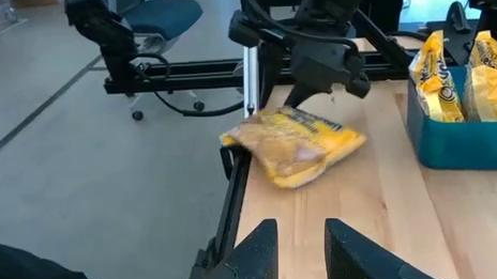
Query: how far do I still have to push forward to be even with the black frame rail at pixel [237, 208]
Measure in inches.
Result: 9.3
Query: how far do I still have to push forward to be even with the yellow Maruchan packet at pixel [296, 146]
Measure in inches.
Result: 11.3
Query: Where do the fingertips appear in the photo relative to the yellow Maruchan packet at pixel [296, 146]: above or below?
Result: below
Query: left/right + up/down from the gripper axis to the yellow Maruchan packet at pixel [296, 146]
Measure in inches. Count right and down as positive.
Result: 0.6, 2.3
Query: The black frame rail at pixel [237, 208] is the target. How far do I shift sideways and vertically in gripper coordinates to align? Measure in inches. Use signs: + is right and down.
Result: -1.9, 4.4
